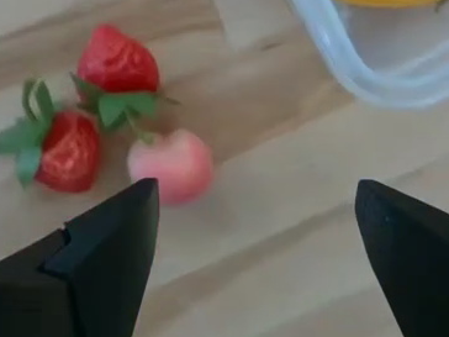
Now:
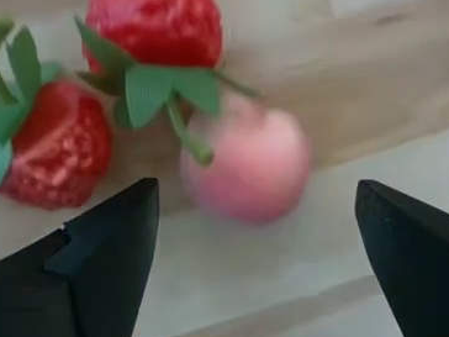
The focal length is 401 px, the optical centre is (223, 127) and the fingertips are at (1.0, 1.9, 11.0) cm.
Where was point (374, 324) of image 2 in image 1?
[300, 265]
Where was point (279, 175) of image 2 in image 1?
[189, 167]
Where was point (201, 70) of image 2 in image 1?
[144, 92]
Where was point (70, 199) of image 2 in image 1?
[77, 178]
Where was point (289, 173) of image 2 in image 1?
[195, 165]
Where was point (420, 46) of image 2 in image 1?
[292, 62]
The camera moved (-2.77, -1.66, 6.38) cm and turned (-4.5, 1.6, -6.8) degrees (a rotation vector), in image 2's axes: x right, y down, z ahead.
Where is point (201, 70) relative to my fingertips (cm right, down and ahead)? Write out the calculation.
In image 1: (144, 92)
Lens distortion: small
Without the rotation = (144, 92) rotated by (4.5, -1.6, 6.8) degrees = (138, 50)
Disparity in x = 138 - 201 = -63 px
Pixels from centre = 138 - 223 = -85 px
Depth = (focal length * move right - pixels from centre * move ahead) / disparity = (401 * (-2.77) - (-85) * 6.38) / (-63) = (-1110.77 - (-542.3)) / (-63) = -568.47 / (-63) = 9.0 cm
Right of the camera = (x - centre x) * depth / focal length = (201 - 223) * 9.0 / 401 = -0.5 cm
Down from the camera = (y - centre y) * depth / focal length = (70 - 127) * 9.0 / 401 = -1.3 cm
From the fingertips = (right, down, depth) - fingertips = (-0.5, -1.3, 9.0) - (1.0, 1.9, 11.0) = (-1.5, -3.2, -2.0) cm
Between the fingers? no
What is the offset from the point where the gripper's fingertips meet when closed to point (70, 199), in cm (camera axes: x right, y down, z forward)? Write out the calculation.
In image 1: (77, 178)
Lens distortion: small
Without the rotation = (77, 178) rotated by (4.5, -1.6, 6.8) degrees = (62, 128)
Disparity in y = 128 - 199 = -71 px
Pixels from centre = 128 - 127 = 1 px
Depth = (focal length * move down - pixels from centre * move ahead) / disparity = (401 * (-1.66) - 1 * 6.38) / (-71) = (-665.66 - 6.38) / (-71) = -672.04 / (-71) = 9.5 cm
Right of the camera = (x - centre x) * depth / focal length = (70 - 223) * 9.5 / 401 = -3.6 cm
Down from the camera = (y - centre y) * depth / focal length = (199 - 127) * 9.5 / 401 = 1.7 cm
From the fingertips = (right, down, depth) - fingertips = (-3.6, 1.7, 9.5) - (1.0, 1.9, 11.0) = (-4.6, -0.2, -1.5) cm
Between the fingers? maybe
